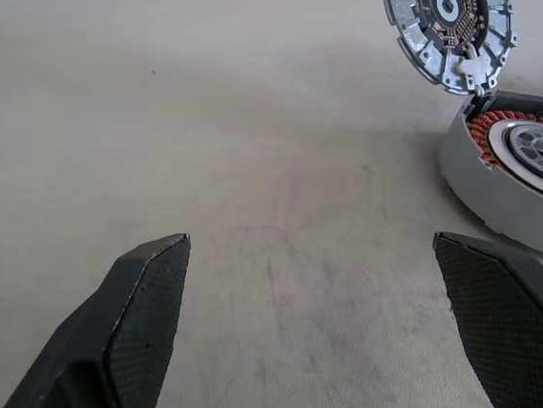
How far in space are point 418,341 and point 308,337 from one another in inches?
1.25

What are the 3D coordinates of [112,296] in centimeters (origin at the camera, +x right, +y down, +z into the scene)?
(-2.8, 1.6, 6.4)

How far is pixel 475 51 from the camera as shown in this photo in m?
0.158

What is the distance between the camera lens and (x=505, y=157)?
14.2 centimetres

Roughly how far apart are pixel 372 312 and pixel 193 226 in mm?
63

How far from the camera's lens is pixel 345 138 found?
169 mm

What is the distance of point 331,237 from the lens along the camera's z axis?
0.431 feet

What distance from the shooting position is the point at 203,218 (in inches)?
5.10

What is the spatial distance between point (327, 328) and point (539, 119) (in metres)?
0.138

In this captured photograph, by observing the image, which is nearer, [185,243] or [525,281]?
[525,281]

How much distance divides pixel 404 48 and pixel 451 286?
0.091 meters

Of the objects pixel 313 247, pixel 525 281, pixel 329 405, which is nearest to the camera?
pixel 525 281

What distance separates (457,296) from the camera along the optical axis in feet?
0.292

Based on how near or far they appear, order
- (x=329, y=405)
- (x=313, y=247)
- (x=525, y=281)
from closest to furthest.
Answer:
1. (x=525, y=281)
2. (x=329, y=405)
3. (x=313, y=247)

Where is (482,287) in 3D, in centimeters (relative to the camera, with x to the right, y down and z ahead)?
(4.4, 1.7, 7.7)

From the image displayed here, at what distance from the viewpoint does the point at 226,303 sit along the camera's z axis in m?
0.107

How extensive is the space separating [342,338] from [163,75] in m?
0.151

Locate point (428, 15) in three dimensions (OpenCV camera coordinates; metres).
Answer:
(0.062, -0.075, 0.149)

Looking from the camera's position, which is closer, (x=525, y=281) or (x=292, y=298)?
(x=525, y=281)

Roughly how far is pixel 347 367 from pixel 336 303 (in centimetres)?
1.9

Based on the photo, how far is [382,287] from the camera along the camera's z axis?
0.119 meters

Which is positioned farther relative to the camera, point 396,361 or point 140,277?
point 396,361

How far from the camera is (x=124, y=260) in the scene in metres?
0.074
